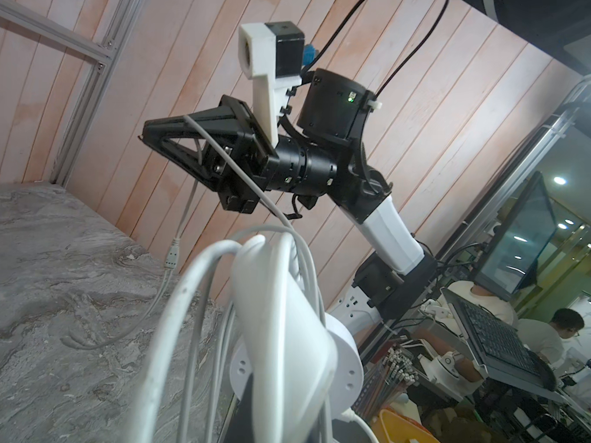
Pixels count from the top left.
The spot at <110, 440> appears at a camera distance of 40.3 cm.
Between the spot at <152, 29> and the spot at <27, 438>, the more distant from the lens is the spot at <152, 29>.
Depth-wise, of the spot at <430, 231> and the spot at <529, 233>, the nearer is the spot at <529, 233>.
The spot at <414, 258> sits 51.1 cm from the camera.
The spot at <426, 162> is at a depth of 77.3 cm.
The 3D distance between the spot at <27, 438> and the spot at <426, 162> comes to 89.2 cm.
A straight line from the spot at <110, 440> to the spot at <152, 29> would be 86.1 cm long.
